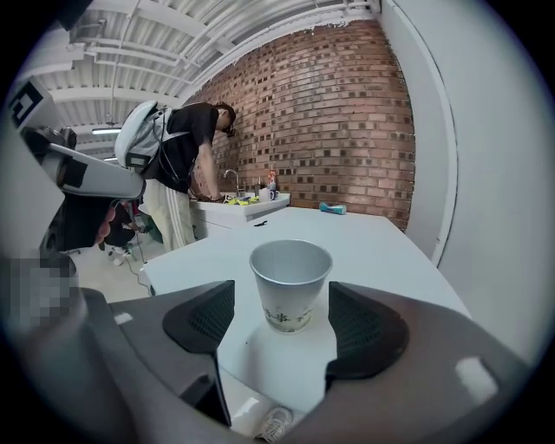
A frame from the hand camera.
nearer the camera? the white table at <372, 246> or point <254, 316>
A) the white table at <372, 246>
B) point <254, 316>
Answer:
B
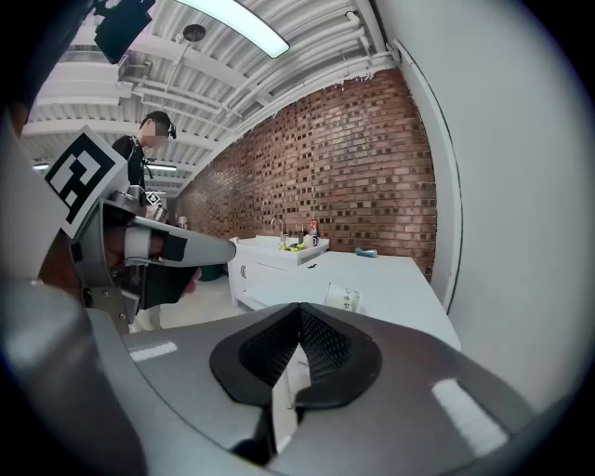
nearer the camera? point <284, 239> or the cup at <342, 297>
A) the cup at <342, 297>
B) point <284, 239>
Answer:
A
